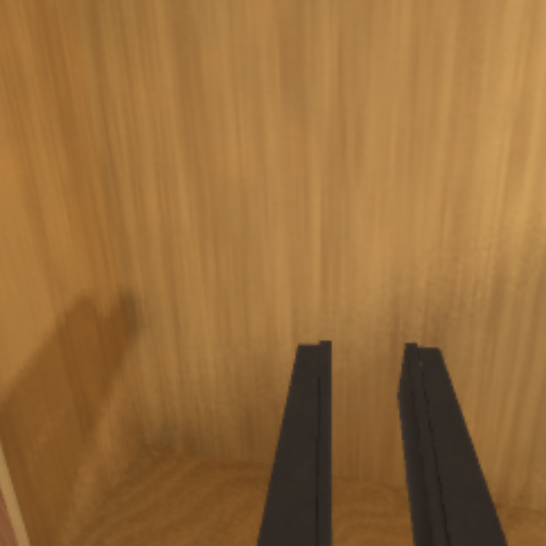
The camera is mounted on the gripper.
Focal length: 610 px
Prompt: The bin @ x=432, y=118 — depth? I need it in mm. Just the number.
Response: 212

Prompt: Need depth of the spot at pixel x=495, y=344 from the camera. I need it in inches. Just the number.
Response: 9.4

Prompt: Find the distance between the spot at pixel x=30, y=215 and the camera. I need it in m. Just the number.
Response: 0.224

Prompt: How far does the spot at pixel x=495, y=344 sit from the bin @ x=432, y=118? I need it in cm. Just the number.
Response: 9.3

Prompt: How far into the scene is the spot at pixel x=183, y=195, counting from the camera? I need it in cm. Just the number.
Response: 25.6

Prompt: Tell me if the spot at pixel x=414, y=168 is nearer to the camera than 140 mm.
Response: No.

